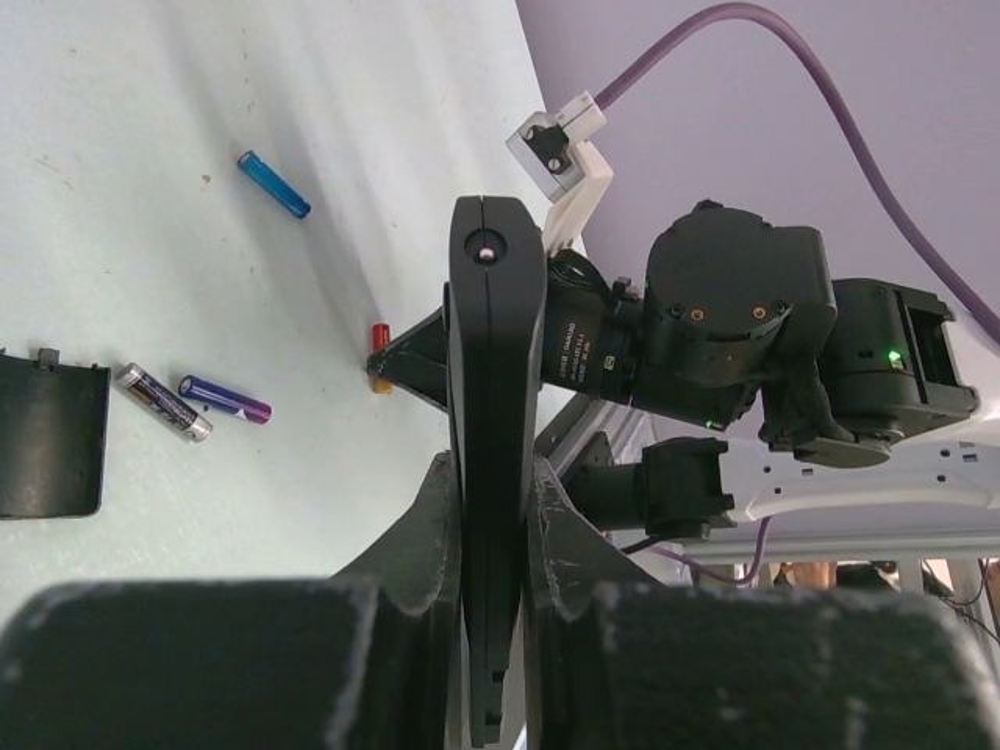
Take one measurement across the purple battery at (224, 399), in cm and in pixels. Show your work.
Actual size ≈ 4.3 cm
Endpoints: (180, 383), (269, 417)
Size in pixels = √((269 - 180)² + (417 - 383)²) = 95 px
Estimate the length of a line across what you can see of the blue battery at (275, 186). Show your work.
Actual size ≈ 4.3 cm
Endpoints: (242, 156), (305, 214)
Size in pixels = √((305 - 242)² + (214 - 156)²) = 86 px
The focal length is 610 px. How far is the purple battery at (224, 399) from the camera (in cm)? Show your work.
Depth = focal length × actual size / size in pixels = 610 × 4.3 / 95 = 27.6 cm
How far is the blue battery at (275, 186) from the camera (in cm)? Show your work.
Depth = focal length × actual size / size in pixels = 610 × 4.3 / 86 = 30.5 cm
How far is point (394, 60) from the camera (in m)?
0.45
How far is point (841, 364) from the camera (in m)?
0.28
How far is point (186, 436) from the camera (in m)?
0.26
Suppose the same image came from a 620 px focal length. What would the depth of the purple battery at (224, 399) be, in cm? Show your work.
Depth = focal length × actual size / size in pixels = 620 × 4.3 / 95 = 28.1 cm
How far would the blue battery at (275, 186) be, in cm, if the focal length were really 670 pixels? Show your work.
Depth = focal length × actual size / size in pixels = 670 × 4.3 / 86 = 33.5 cm
